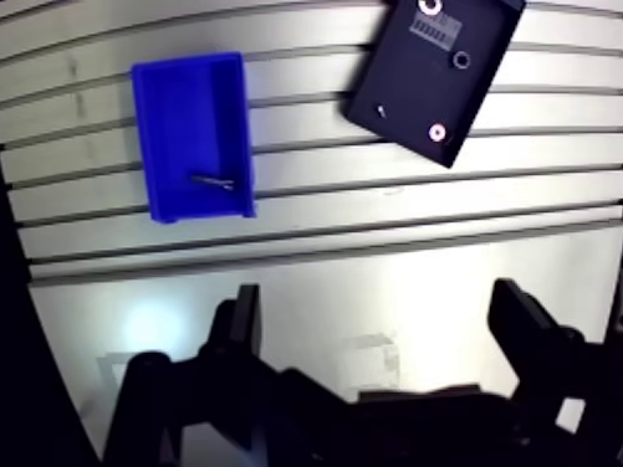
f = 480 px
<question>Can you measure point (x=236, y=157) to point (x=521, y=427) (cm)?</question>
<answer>Approx. 45.1 centimeters.</answer>
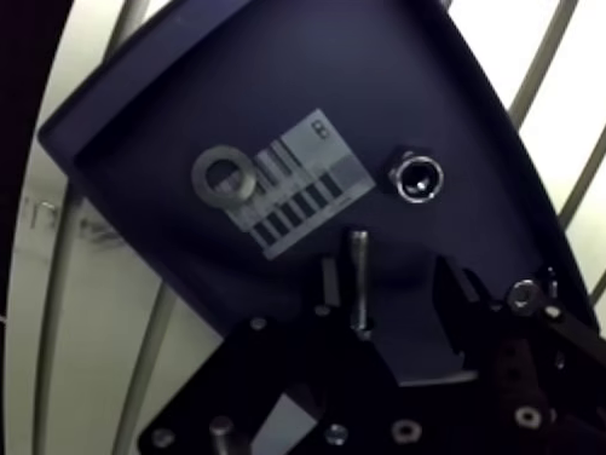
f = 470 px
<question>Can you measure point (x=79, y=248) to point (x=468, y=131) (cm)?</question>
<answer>Approx. 16.3 centimeters.</answer>
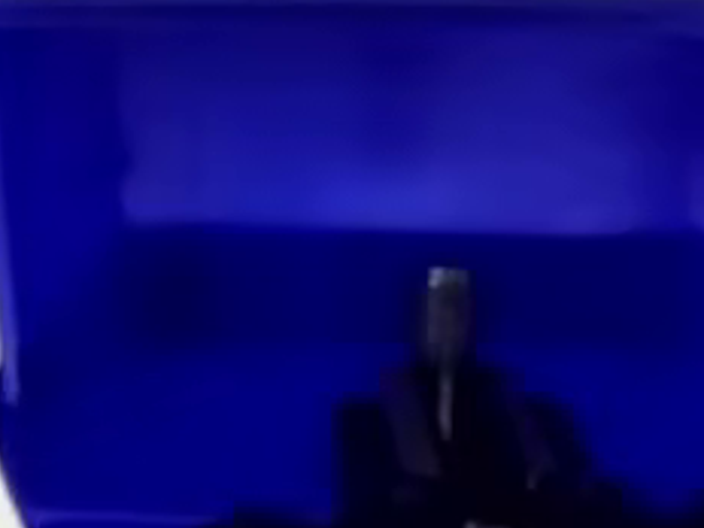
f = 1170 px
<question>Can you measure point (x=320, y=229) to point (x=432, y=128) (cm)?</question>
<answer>Approx. 3.3 centimeters.</answer>
